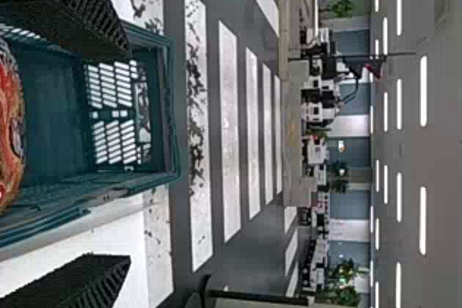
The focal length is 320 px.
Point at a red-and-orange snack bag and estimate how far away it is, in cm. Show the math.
Position in the image: (5, 129)
Edges: (1, 40), (4, 207)
Apparent size = √((4 - 1)² + (207 - 40)²) = 167 px
Real size ≈ 13.2 cm
Depth = focal length · real size / apparent size = 320 · 13.2 / 167 = 25.3 cm
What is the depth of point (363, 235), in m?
13.81
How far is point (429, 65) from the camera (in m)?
5.58
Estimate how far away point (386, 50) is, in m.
9.75
